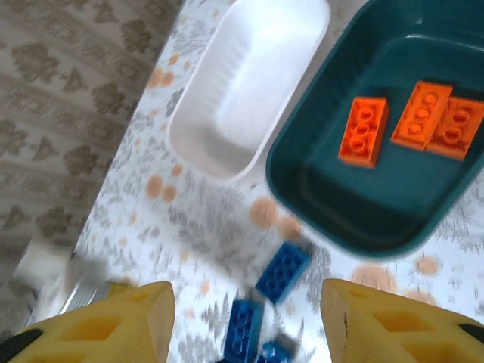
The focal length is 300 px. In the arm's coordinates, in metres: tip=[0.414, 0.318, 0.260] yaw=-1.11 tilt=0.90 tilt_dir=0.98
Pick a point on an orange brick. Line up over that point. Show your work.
Orange brick: at (368, 113)
Spot straight below the gripper: (376, 278)
Error right in the image ≈ 0.021 m, ignoring height (the point only appears left of the landing spot because of the viewpoint)
Error up in the image ≈ 0.161 m
Image right, in the arm's axes = (cos(yaw), sin(yaw)) = (cos(-1.11), sin(-1.11)) = (0.445, -0.896)
Image up, in the arm's axes = (-sin(yaw), cos(yaw)) = (0.896, 0.445)
Move = error right * image right + error up * image up = 0.021 * (0.445, -0.896) + 0.161 * (0.896, 0.445) = (0.154, 0.053) m
Target = tip + move = (0.414, 0.318) + (0.154, 0.053) = (0.568, 0.371) m
Distance to move = sqrt(0.154^2 + 0.053^2) = 0.163 m
Lined up already (within 0.02 m)? 0.163 >= 0.02, so no
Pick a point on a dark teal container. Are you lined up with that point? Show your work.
Dark teal container: at (380, 212)
Spot straight below the gripper: (376, 278)
Error right in the image ≈ 0.014 m
Error up in the image ≈ 0.064 m
Image right, in the arm's axes = (cos(yaw), sin(yaw)) = (cos(-1.11), sin(-1.11)) = (0.445, -0.896)
Image up, in the arm's axes = (-sin(yaw), cos(yaw)) = (0.896, 0.445)
Move = error right * image right + error up * image up = 0.014 * (0.445, -0.896) + 0.064 * (0.896, 0.445) = (0.064, 0.016) m
Target = tip + move = (0.414, 0.318) + (0.064, 0.016) = (0.478, 0.334) m
Distance to move = sqrt(0.064^2 + 0.016^2) = 0.066 m
Lined up (within 0.02 m)? 0.066 >= 0.02, so no
